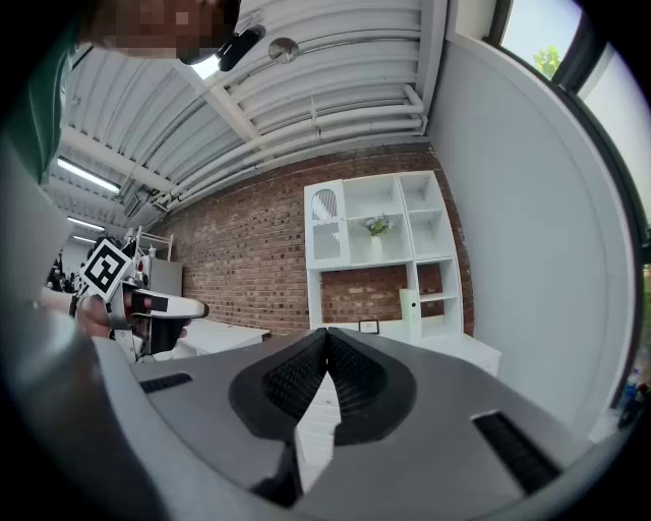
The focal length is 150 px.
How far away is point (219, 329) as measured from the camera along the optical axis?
4.438 ft

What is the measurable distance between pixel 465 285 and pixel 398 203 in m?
0.94

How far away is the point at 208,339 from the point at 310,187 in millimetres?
1538

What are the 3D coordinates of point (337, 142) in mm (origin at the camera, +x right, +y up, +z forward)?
(124, 1206, 1434)

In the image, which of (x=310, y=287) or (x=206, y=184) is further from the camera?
(x=206, y=184)

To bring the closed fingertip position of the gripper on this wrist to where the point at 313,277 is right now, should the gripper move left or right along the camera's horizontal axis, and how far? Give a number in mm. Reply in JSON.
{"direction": "left", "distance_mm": 84}

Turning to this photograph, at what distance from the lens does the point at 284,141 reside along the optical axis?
1.45 meters

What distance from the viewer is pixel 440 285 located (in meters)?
1.10

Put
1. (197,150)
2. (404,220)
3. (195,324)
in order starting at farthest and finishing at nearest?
(197,150)
(195,324)
(404,220)

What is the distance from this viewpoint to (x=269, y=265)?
5.139 ft

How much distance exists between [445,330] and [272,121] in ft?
8.91

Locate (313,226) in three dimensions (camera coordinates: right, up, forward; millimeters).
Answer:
(-87, 213, 1117)

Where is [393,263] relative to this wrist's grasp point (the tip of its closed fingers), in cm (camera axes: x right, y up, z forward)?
(46.5, 0.1, 88.6)

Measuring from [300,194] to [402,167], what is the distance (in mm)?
1123

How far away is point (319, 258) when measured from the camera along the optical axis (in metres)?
1.06

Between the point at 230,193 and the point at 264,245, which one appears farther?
the point at 230,193

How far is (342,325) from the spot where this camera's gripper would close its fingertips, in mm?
1227

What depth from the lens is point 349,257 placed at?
1.01 metres

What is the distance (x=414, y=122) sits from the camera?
1094 mm

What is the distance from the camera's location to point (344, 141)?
141.7 centimetres

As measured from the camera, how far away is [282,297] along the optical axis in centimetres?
146.8

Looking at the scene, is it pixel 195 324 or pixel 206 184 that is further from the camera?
pixel 206 184

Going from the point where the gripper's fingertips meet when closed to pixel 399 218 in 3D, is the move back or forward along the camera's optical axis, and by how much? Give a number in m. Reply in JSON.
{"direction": "forward", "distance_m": 0.934}

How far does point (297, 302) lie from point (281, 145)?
1.67 m

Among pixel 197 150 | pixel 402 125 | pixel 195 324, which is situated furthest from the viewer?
pixel 197 150

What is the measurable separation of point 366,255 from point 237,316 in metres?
1.58

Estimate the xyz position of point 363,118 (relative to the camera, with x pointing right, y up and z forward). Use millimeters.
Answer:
(406, 1464, 1298)
